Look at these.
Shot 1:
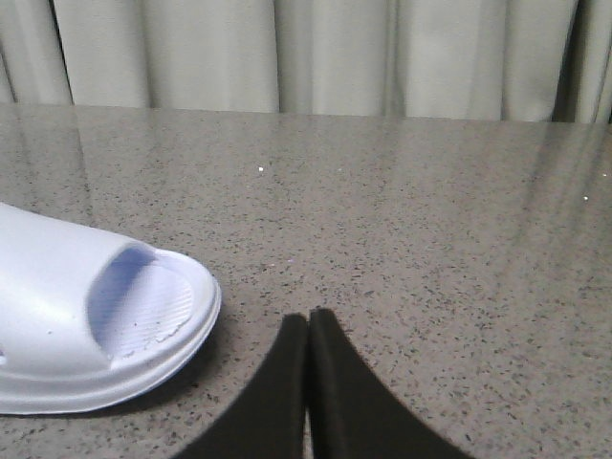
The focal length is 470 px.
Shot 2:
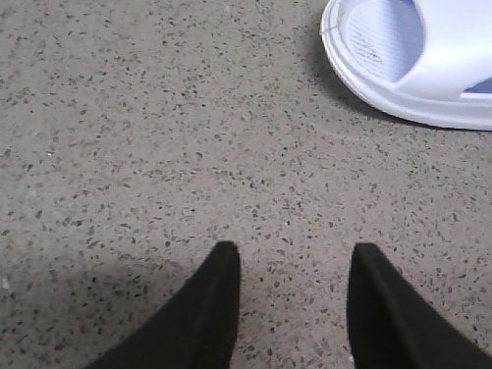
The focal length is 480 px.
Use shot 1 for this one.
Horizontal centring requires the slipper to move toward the right.
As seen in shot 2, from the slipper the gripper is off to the left.
